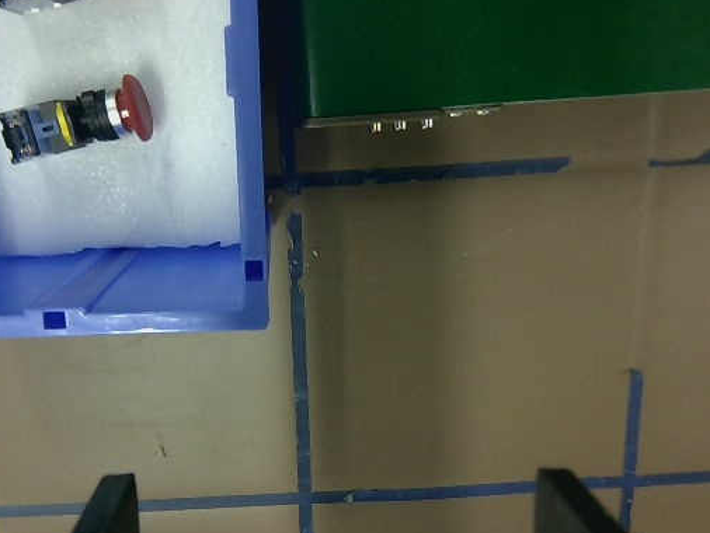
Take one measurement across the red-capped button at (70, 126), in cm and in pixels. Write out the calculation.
True size ≈ 8.2 cm
Endpoints: (6, 146), (149, 104)
Size in the image = √((149 - 6)² + (146 - 104)²) = 149 px
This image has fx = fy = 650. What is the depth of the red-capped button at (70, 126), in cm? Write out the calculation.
Distance = focal length · true size / size in the image = 650 · 8.2 / 149 = 35.8 cm
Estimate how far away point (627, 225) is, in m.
0.440
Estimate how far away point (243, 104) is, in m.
0.287
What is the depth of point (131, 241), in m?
0.405
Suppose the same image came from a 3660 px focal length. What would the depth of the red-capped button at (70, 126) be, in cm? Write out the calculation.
Distance = focal length · true size / size in the image = 3660 · 8.2 / 149 = 201.4 cm
